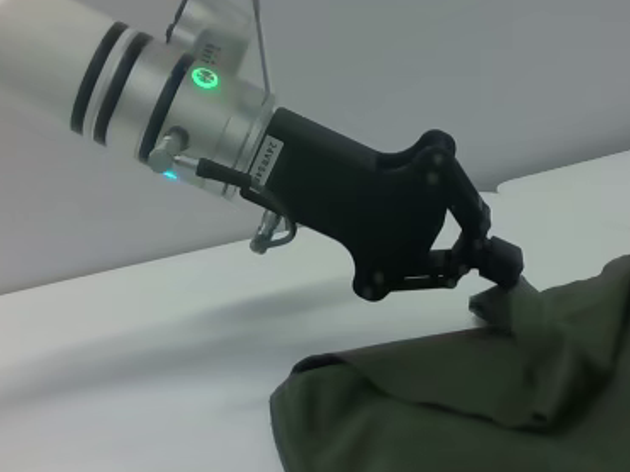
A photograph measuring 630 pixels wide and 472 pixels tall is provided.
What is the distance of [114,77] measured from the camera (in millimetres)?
486

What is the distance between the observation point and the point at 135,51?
491 mm

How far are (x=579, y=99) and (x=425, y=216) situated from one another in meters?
0.491

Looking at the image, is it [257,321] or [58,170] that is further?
[58,170]

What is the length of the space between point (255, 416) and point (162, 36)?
37.4cm

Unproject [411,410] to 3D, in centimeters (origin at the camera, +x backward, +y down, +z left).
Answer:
(-47.4, 8.1, -4.5)

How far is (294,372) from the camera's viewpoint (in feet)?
1.709

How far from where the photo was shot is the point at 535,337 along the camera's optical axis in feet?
1.732

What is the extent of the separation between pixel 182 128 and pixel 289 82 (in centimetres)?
35.0

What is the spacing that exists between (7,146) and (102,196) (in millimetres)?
78

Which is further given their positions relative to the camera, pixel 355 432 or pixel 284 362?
pixel 284 362

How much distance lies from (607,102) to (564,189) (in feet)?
0.482

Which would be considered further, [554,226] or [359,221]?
[554,226]

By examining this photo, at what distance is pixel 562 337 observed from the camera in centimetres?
51.9

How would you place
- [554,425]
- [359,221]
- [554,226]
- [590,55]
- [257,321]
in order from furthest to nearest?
[590,55] → [554,226] → [257,321] → [359,221] → [554,425]

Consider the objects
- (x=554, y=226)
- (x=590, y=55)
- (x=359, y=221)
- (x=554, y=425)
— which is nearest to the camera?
(x=554, y=425)

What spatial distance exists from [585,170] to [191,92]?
52.3cm

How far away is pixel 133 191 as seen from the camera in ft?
2.620

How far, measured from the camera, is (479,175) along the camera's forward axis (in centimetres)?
92.4

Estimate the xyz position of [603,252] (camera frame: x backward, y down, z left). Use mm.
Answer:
(-680, 11, -192)

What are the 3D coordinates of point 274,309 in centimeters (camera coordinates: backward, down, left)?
(-66.1, 4.8, 2.6)

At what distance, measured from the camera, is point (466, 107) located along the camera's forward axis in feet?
2.960

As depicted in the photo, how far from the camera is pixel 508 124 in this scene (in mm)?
924
